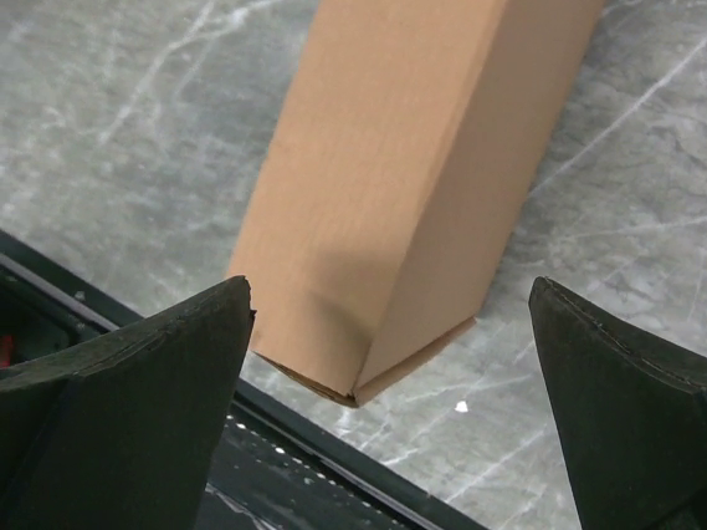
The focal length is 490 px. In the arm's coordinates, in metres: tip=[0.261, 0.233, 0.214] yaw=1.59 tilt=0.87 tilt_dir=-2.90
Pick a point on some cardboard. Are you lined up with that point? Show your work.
Cardboard: pixel (449, 39)
Where the gripper would land if lowered vertically: (412, 277)
Error right in the picture ≈ 0.015 m
Error up in the picture ≈ 0.082 m
Picture right, in the arm's axes = (cos(yaw), sin(yaw)) = (cos(1.59), sin(1.59)) = (-0.019, 1.000)
Picture up, in the arm's axes = (-sin(yaw), cos(yaw)) = (-1.000, -0.019)
Move = error right × picture right + error up × picture up = 0.015 × (-0.019, 1.000) + 0.082 × (-1.000, -0.019) = (-0.082, 0.013) m
Target = tip + move = (0.261, 0.233) + (-0.082, 0.013) = (0.179, 0.246) m
Length of the move = √((-0.082)² + 0.013²) = 0.083 m
Lined up (within 0.02 m)? 0.083 ≥ 0.02, so no
